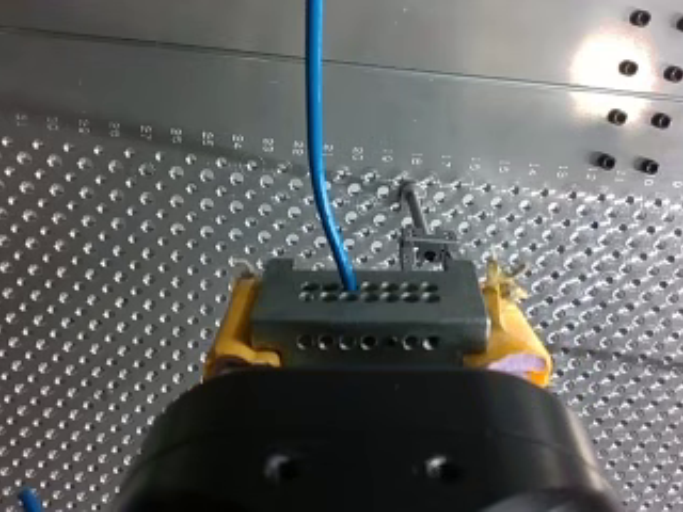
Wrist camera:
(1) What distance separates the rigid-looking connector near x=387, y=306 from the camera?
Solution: 4.7 inches.
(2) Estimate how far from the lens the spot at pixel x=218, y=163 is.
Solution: 17.1 inches.
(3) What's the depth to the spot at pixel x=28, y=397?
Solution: 19.8 inches.
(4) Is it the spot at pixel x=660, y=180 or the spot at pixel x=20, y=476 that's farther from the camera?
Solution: The spot at pixel x=20, y=476.
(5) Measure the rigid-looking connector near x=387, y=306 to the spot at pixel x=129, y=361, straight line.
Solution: 16.2 inches.
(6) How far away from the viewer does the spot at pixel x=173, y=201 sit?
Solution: 17.5 inches.
